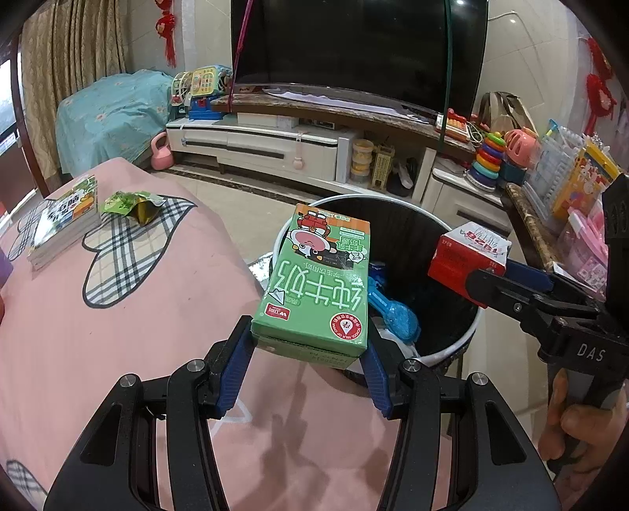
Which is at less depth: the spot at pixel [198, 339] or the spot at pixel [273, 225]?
spot at pixel [198, 339]
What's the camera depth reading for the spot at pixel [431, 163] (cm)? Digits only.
83.9
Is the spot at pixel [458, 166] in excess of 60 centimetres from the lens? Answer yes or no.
yes
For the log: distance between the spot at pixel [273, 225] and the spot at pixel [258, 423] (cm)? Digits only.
92.9
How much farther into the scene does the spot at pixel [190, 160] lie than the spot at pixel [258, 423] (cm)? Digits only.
128.7
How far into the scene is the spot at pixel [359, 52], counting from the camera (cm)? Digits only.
74.1
